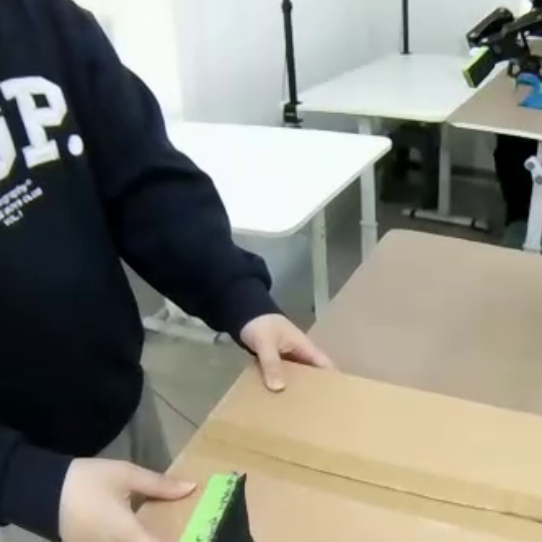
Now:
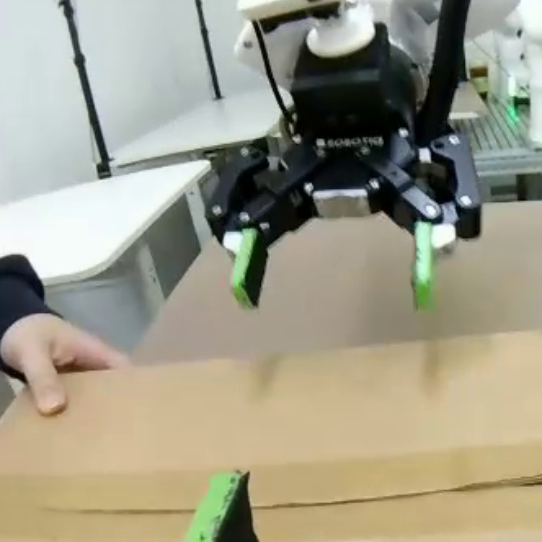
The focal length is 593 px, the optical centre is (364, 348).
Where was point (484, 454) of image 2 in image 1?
[521, 495]
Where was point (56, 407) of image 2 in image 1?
[279, 388]
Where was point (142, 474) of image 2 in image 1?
[334, 449]
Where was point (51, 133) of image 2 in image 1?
[245, 60]
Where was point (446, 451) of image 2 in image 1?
[502, 486]
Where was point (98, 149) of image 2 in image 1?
[289, 91]
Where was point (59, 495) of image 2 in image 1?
[280, 448]
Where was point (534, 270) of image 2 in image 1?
out of view
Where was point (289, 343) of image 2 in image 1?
[429, 356]
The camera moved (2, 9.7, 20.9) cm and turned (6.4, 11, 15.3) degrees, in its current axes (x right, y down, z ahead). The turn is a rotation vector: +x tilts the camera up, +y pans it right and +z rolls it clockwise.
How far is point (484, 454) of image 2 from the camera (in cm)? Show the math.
In image 1: (521, 495)
Lens distortion: too large to triangulate
Depth ~ 25.2 cm
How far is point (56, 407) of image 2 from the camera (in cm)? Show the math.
In image 1: (279, 388)
Lens distortion: too large to triangulate
Depth ~ 32.8 cm
